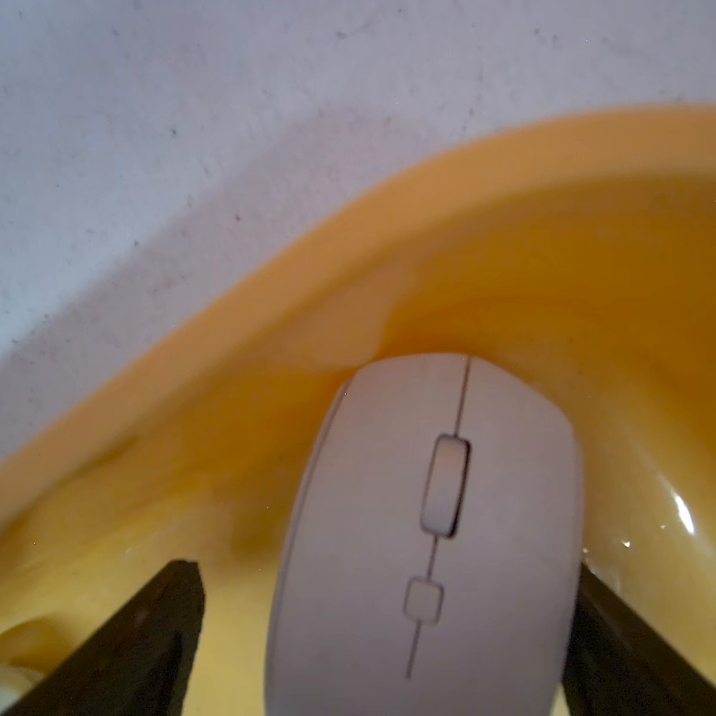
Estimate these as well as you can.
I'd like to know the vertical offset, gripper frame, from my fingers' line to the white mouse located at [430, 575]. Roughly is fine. Up: 3 centimeters.
